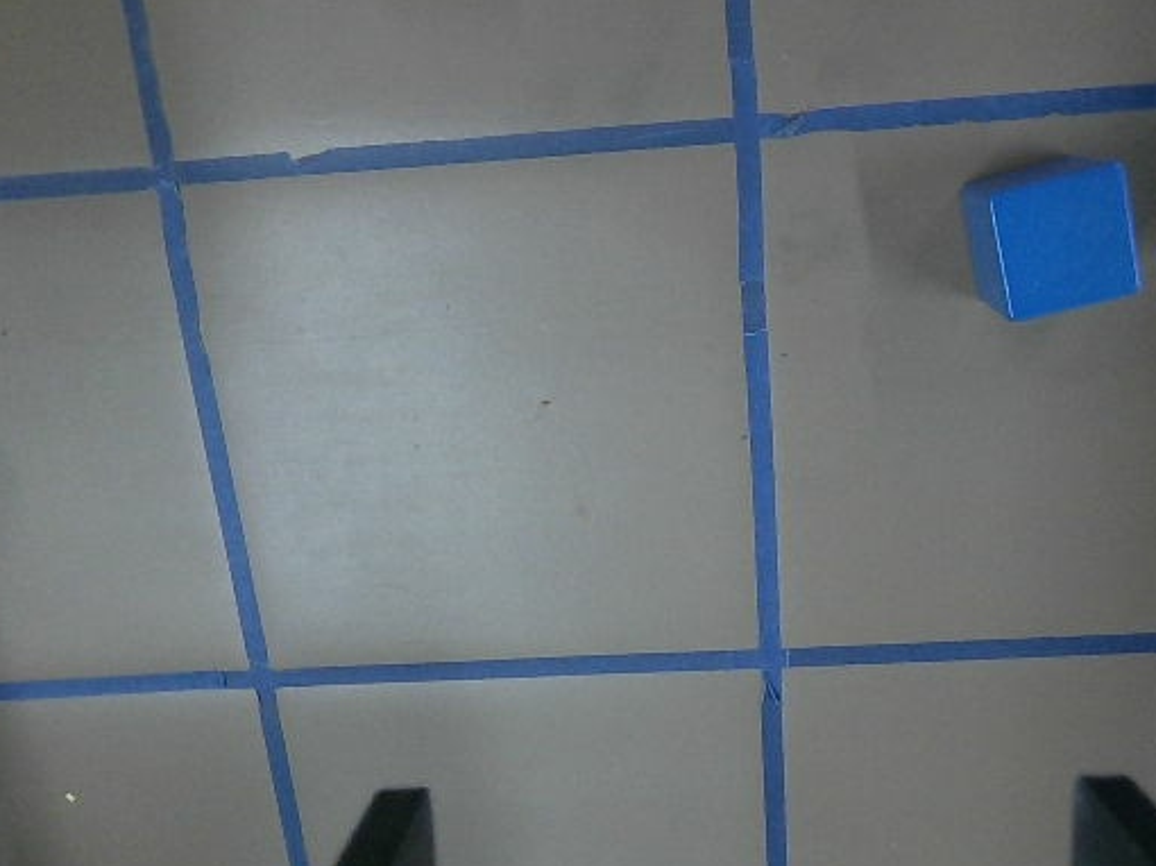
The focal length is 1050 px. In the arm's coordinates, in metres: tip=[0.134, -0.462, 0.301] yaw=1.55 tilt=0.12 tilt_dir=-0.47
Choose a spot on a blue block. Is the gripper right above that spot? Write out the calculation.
Blue block: at (1055, 245)
Going straight down, the gripper lands at: (737, 411)
Offset right in the image ~ 0.117 m
Offset up in the image ~ 0.070 m
Image right, in the arm's axes = (cos(yaw), sin(yaw)) = (cos(1.55), sin(1.55)) = (0.021, 1.000)
Image up, in the arm's axes = (-sin(yaw), cos(yaw)) = (-1.000, 0.021)
Move = offset right * image right + offset up * image up = 0.117 * (0.021, 1.000) + 0.070 * (-1.000, 0.021) = (-0.068, 0.118) m
Target = tip + move = (0.134, -0.462) + (-0.068, 0.118) = (0.066, -0.344) m
Length of the move = sqrt((-0.068)**2 + 0.118**2) = 0.136 m
Lined up (within 0.02 m)? 0.136 >= 0.02, so no
